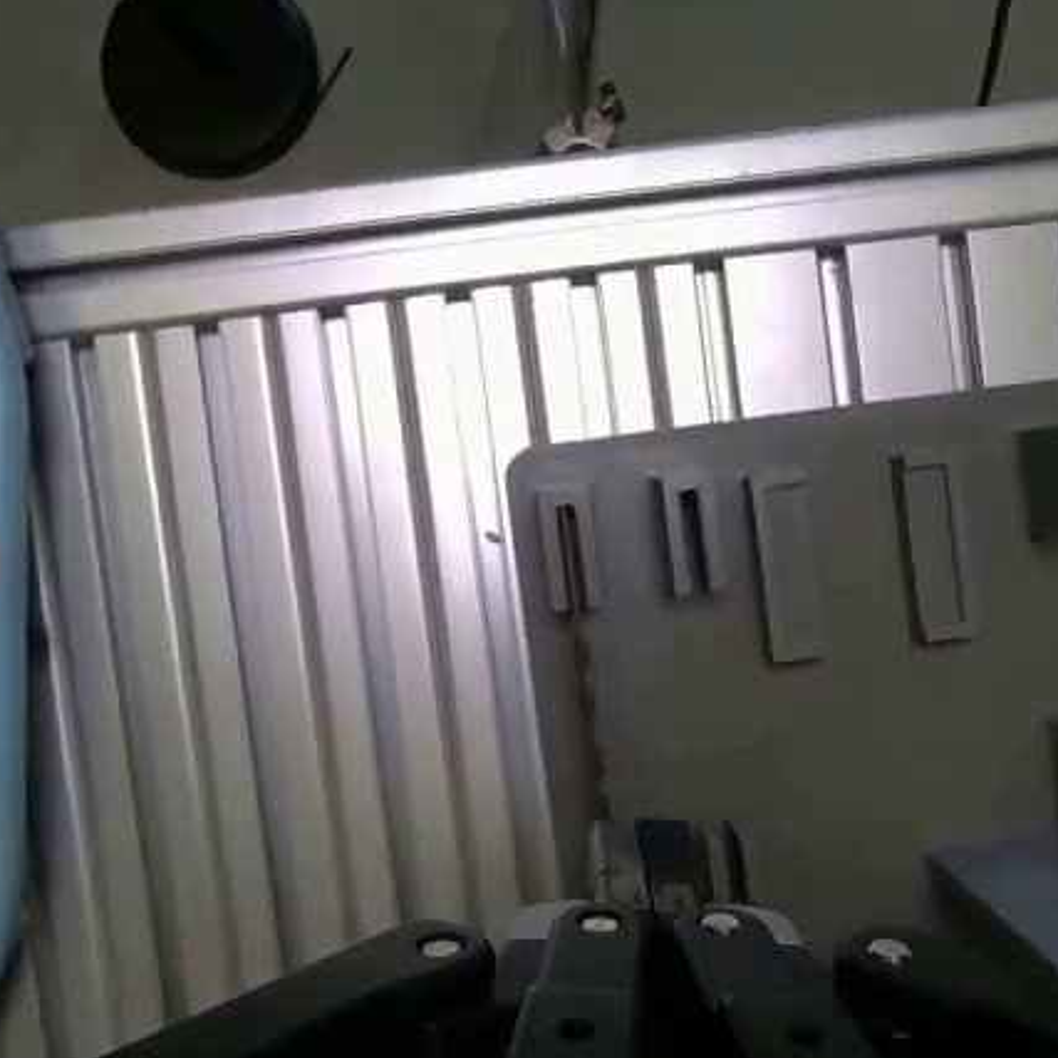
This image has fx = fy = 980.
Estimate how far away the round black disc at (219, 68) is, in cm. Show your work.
Physical span ≈ 23.6 cm
Endpoints: (102, 68), (318, 68)
Apparent span = 318 - 102 = 216 px
Distance from the camera = focal length * physical span / apparent span = 980 * 23.6 / 216 = 107.1 cm
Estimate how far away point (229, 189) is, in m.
1.12
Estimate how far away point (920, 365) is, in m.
0.31
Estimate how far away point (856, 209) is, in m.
0.31
